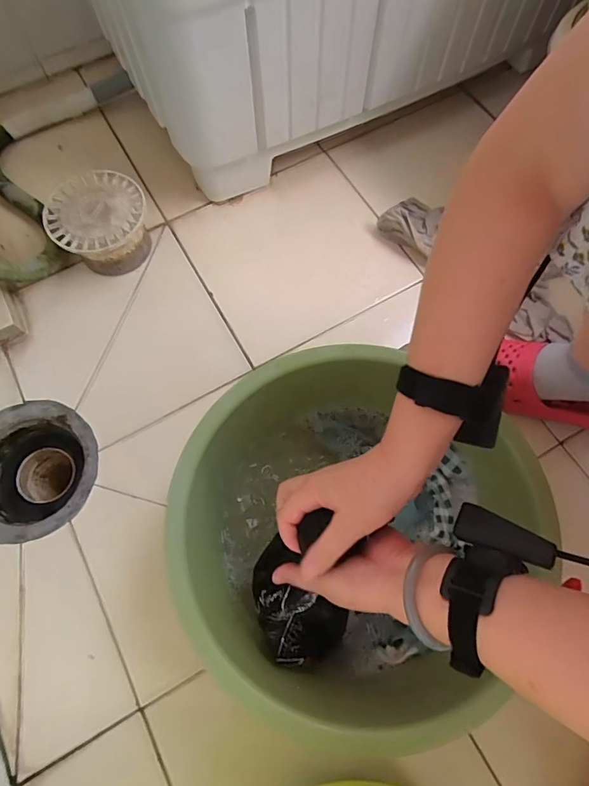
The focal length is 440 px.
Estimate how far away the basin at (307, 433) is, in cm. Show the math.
Edges: (362, 343), (362, 750)
Real size: about 44.9 cm
Size in pixels = 750 - 343 = 407 px
Depth = focal length * real size / size in pixels = 440 * 44.9 / 407 = 48.5 cm
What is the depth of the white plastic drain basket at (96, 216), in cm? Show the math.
Edges: (42, 223), (145, 223)
Real size: about 15.5 cm
Size in pixels = 145 - 42 = 103 px
Depth = focal length * real size / size in pixels = 440 * 15.5 / 103 = 66.2 cm
